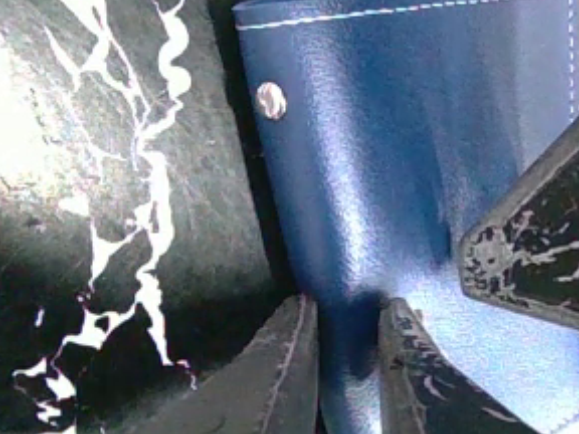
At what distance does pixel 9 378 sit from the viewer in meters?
0.125

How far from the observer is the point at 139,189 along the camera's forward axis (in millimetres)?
132

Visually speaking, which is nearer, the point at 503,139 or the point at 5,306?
the point at 5,306

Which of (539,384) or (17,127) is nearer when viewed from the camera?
(17,127)

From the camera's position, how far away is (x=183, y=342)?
0.460 ft

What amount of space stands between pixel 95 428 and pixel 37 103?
5.4cm

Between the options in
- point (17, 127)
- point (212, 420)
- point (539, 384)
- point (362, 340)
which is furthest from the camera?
point (539, 384)

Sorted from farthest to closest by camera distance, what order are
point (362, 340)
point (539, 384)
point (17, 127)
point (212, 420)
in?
point (539, 384), point (362, 340), point (17, 127), point (212, 420)

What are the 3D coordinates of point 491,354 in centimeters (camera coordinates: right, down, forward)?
(4.3, 2.9, 16.3)

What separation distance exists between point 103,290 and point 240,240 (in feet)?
0.086

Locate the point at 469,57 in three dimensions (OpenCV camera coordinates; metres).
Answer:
(0.034, -0.030, 0.145)

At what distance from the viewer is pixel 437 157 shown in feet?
0.479

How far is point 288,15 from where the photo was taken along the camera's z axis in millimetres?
126

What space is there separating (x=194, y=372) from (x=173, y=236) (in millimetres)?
25

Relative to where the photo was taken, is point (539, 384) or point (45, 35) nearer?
point (45, 35)

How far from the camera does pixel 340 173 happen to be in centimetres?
13.5

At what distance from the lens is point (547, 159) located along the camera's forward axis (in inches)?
4.84

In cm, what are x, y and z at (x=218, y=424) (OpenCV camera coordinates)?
(-0.8, 2.3, 8.6)

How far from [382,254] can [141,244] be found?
0.140ft

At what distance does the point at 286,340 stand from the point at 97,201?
0.126 ft

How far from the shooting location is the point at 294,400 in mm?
94

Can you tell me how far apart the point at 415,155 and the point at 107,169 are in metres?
0.054

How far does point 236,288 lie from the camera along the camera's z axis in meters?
0.145
